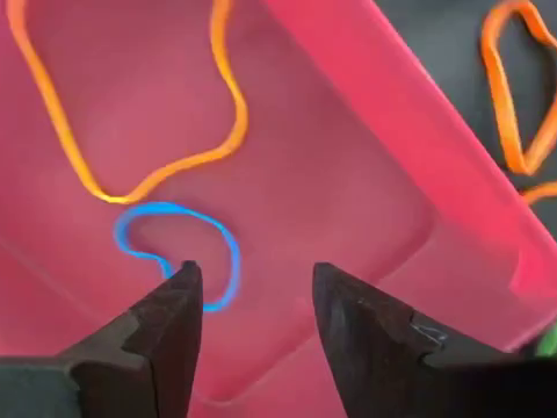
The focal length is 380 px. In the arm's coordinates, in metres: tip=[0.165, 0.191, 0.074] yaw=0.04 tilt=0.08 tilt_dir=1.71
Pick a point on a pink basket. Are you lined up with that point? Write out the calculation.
Pink basket: pixel (454, 197)
Going straight down, the gripper lands at: (247, 209)
Error right in the picture ≈ 0.088 m
Error up in the picture ≈ 0.010 m
Picture right, in the arm's axes = (cos(yaw), sin(yaw)) = (cos(0.04), sin(0.04)) = (0.999, 0.040)
Picture up, in the arm's axes = (-sin(yaw), cos(yaw)) = (-0.040, 0.999)
Move = error right * picture right + error up * picture up = 0.088 * (0.999, 0.040) + 0.010 * (-0.040, 0.999) = (0.088, 0.014) m
New position = tip + move = (0.165, 0.191) + (0.088, 0.014) = (0.253, 0.205) m
Distance to move = sqrt(0.088^2 + 0.014^2) = 0.089 m
Lined up (within 0.02 m)? 0.089 >= 0.02, so no
